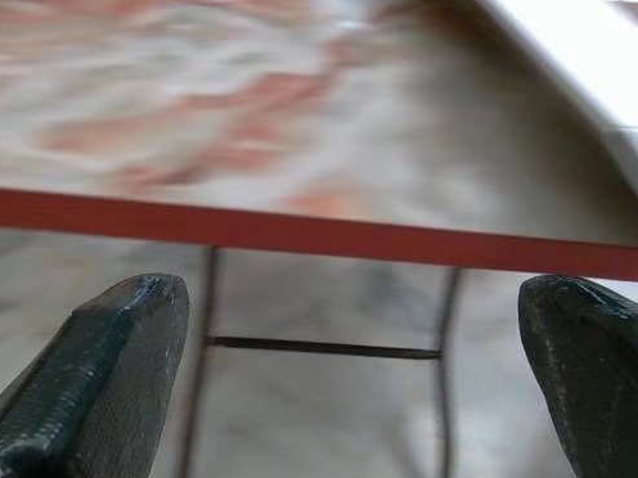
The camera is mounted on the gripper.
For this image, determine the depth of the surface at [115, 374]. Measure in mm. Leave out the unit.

64

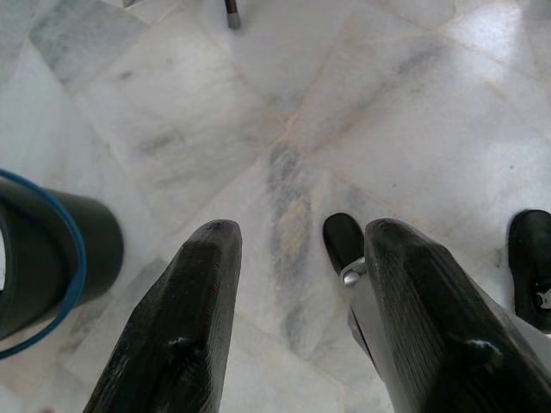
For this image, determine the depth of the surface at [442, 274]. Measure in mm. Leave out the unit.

67

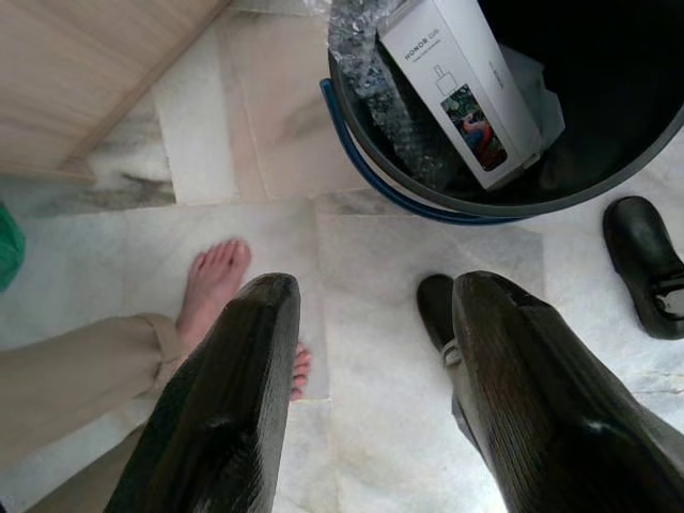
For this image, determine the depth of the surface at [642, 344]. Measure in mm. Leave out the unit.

595

